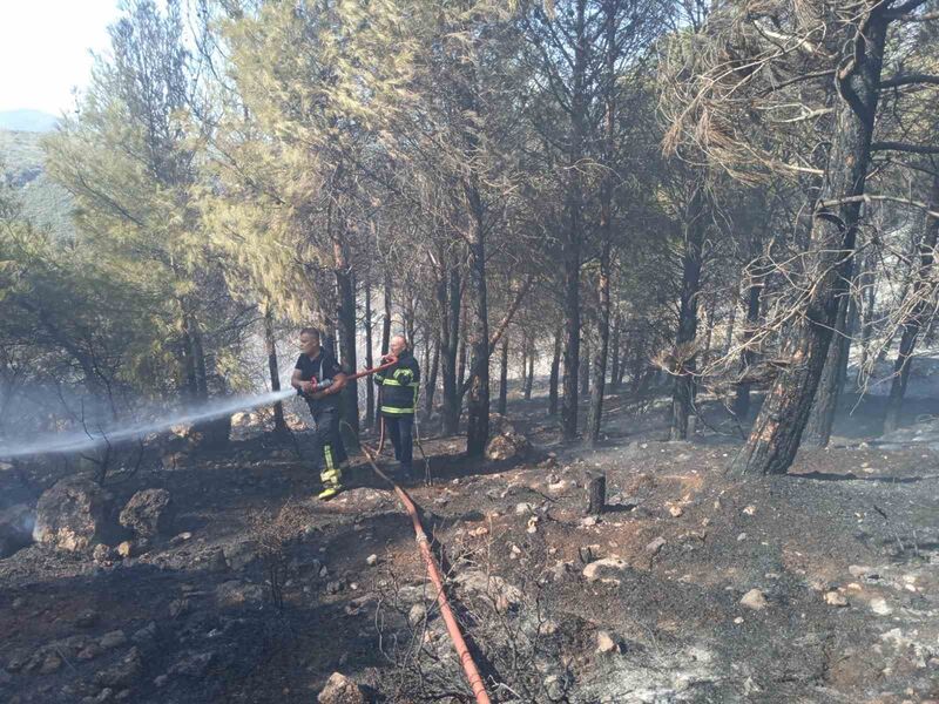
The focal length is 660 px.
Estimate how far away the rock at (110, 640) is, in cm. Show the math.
Opposite edges: (98, 644), (125, 635)
True size ≈ 20.3 cm
Size in the image = √((125 - 98)² + (644 - 635)²) = 28 px
Depth = focal length · true size / size in the image = 660 · 20.3 / 28 = 478.5 cm
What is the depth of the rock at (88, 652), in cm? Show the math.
Opposite edges: (77, 659), (99, 646)
True size ≈ 17.6 cm
Size in the image = √((99 - 77)² + (659 - 646)²) = 26 px
Depth = focal length · true size / size in the image = 660 · 17.6 / 26 = 446.8 cm
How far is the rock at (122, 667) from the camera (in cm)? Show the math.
Opposite edges: (97, 685), (141, 653)
True size ≈ 35.0 cm
Size in the image = √((141 - 97)² + (685 - 653)²) = 54 px
Depth = focal length · true size / size in the image = 660 · 35.0 / 54 = 427.8 cm
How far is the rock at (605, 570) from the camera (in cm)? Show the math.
Opposite edges: (584, 567), (626, 570)
True size ≈ 34.6 cm
Size in the image = √((626 - 584)² + (570 - 567)²) = 42 px
Depth = focal length · true size / size in the image = 660 · 34.6 / 42 = 543.7 cm
